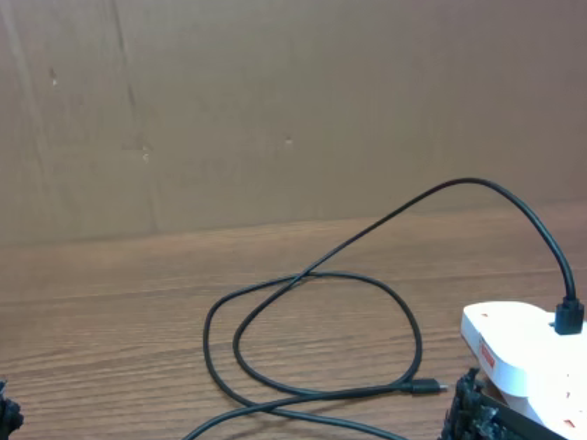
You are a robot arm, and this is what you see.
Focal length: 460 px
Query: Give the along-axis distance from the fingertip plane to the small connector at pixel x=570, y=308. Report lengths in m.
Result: 0.162 m
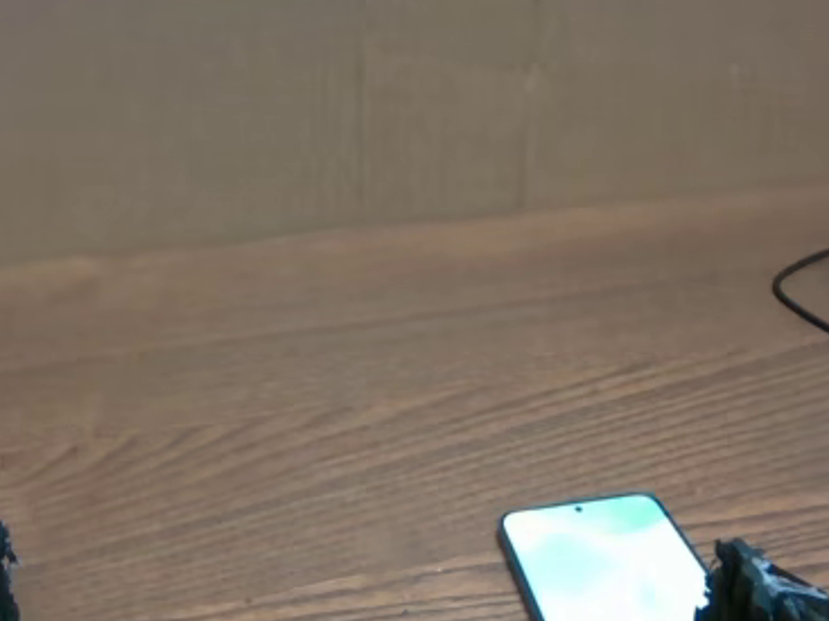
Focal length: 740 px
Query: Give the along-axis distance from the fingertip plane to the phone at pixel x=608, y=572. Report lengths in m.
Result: 0.153 m
